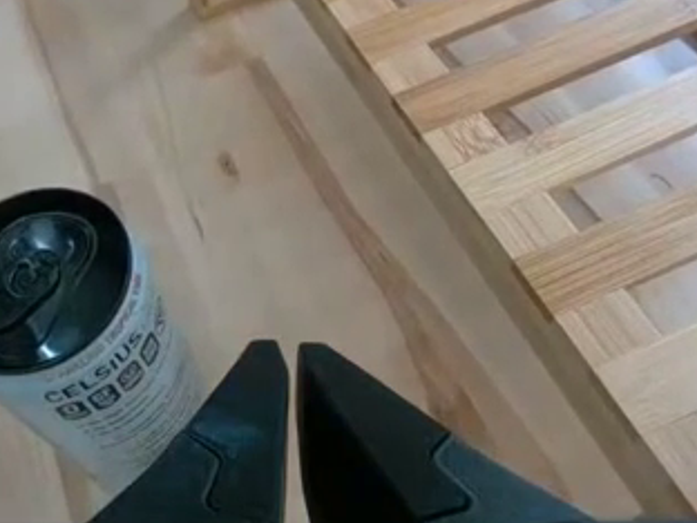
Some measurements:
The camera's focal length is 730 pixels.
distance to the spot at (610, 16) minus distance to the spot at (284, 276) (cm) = -15.5
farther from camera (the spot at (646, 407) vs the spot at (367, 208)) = spot at (367, 208)
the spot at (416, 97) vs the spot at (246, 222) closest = spot at (416, 97)
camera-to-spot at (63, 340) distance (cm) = 16.8
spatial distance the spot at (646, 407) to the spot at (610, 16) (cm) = 10.4
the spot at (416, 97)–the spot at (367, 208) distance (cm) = 18.4
